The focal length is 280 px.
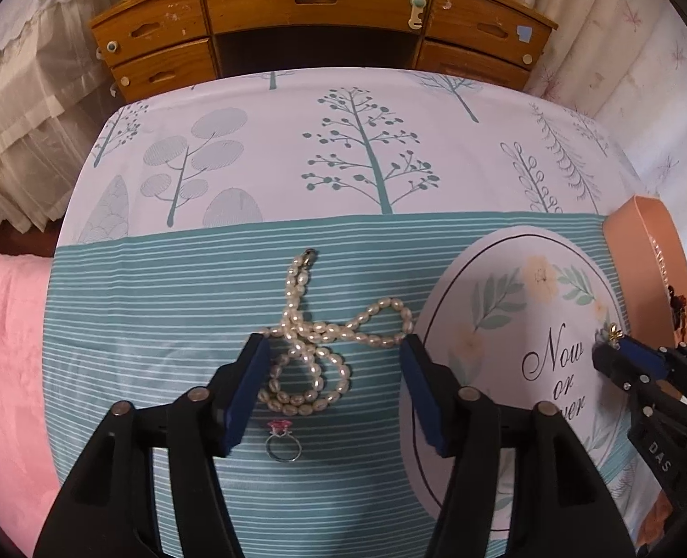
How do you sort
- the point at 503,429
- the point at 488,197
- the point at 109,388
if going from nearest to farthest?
1. the point at 503,429
2. the point at 109,388
3. the point at 488,197

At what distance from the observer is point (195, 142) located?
164 mm

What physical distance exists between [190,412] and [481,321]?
138 mm

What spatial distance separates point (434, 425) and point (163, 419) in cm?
8.1

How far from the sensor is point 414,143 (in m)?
0.174

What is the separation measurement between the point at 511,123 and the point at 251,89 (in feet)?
0.769

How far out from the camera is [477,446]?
54 millimetres

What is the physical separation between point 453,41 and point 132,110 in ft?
2.241

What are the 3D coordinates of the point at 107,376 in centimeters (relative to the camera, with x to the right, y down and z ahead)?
(-13.3, 5.8, 11.0)

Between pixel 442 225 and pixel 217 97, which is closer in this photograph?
pixel 442 225

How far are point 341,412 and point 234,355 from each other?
0.185ft

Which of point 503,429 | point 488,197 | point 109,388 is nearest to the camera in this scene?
point 503,429

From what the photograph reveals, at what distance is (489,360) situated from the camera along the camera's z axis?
0.130 m

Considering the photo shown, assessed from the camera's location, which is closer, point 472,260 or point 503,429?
point 503,429

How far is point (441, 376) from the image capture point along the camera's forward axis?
0.086 meters

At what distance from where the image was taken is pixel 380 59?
533 millimetres

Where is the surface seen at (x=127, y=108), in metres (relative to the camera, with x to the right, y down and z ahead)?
(-0.218, -0.169, 0.180)

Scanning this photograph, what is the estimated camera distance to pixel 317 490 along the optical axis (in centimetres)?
10.5

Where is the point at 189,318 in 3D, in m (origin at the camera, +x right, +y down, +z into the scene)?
(-0.078, 0.021, 0.127)

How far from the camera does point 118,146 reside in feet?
0.533

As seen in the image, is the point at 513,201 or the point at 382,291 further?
the point at 513,201

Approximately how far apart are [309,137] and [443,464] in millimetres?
208

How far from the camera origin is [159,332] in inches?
4.83
